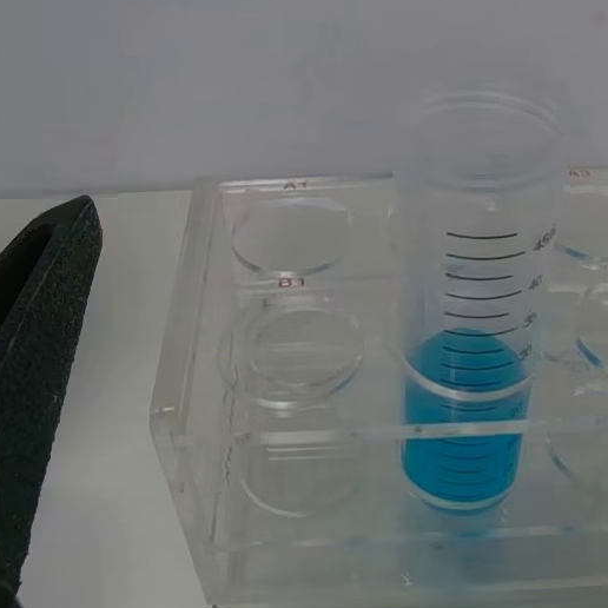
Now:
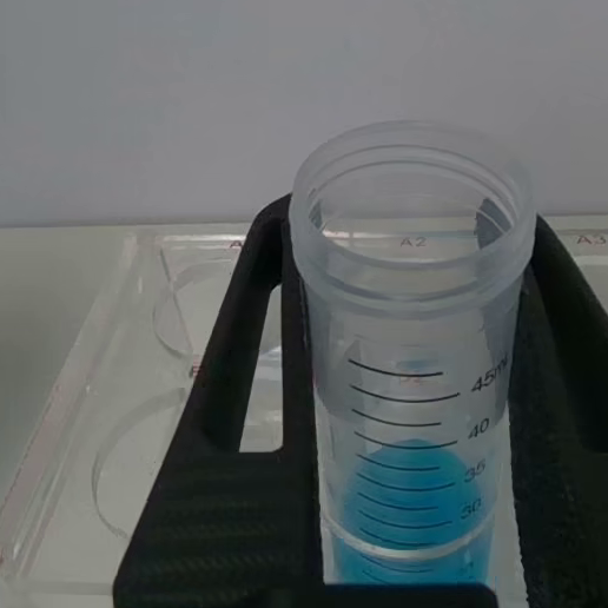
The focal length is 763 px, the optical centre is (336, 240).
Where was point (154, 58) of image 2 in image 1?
[168, 23]
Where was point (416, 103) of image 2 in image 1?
[405, 59]
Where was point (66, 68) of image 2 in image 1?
[81, 35]
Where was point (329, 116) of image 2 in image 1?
[326, 73]
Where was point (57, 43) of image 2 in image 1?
[74, 10]
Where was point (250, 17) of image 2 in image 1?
out of view
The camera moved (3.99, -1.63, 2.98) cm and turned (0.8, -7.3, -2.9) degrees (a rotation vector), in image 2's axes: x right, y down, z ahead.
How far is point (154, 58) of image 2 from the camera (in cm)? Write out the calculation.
In image 1: (168, 23)
Lens distortion: small
With the camera's turn undone = (168, 23) rotated by (-0.8, 7.3, 2.9) degrees = (279, 33)
Parallax in x = 279 - 154 = 125 px
Pixels from centre = 279 - 336 = -57 px
Depth = (focal length · move right - pixels from centre · move ahead) / parallax = (763 · 3.99 - (-57) · 2.98) / 125 = (3044.37 - (-169.86)) / 125 = 3214.23 / 125 = 25.7 cm
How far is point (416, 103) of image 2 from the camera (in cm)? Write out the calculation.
In image 1: (405, 59)
Lens distortion: small
With the camera's turn undone = (405, 59) rotated by (-0.8, 7.3, 2.9) degrees = (513, 73)
Parallax in x = 513 - 416 = 97 px
Pixels from centre = 513 - 336 = 177 px
Depth = (focal length · move right - pixels from centre · move ahead) / parallax = (763 · 3.99 - 177 · 2.98) / 97 = (3044.37 - 527.46) / 97 = 2516.91 / 97 = 25.9 cm
